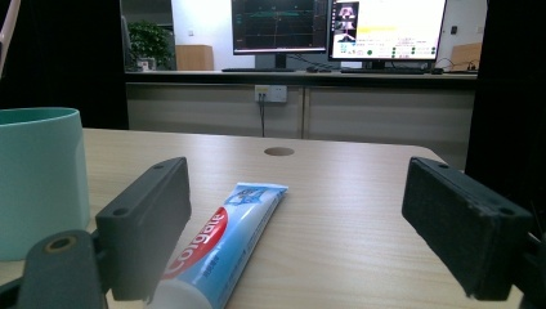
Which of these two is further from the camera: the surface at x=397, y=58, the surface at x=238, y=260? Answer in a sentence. I think the surface at x=397, y=58.
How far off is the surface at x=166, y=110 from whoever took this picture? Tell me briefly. Looks like 1.64 m.
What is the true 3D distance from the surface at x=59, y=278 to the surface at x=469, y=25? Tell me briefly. Around 3.74 m.
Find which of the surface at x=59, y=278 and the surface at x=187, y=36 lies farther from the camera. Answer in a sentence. The surface at x=187, y=36 sits farther back.
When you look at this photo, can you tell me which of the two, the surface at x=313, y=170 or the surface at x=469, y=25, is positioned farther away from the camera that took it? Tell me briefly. The surface at x=469, y=25, I'd say.
